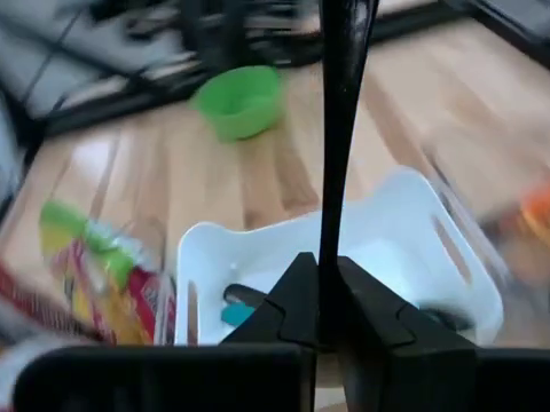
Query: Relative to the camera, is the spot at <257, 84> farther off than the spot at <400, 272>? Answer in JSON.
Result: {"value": true}
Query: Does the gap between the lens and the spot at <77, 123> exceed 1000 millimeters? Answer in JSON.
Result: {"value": false}
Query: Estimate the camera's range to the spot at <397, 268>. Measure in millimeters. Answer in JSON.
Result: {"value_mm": 310}
